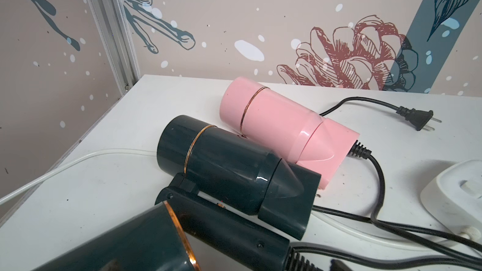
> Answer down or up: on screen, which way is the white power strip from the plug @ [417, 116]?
Down
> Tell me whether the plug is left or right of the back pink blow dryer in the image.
Right
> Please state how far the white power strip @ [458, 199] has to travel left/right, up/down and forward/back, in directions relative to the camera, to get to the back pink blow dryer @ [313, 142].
Left 12.2 centimetres, then up 5.2 centimetres, then forward 3.5 centimetres
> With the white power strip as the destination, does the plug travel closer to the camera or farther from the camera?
Closer
